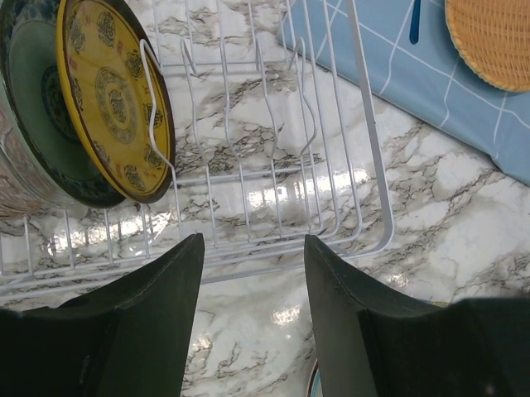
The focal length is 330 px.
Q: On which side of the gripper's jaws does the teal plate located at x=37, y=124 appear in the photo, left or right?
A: Left.
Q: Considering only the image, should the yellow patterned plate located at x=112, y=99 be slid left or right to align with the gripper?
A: Right.
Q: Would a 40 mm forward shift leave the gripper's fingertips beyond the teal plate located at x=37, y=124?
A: No.
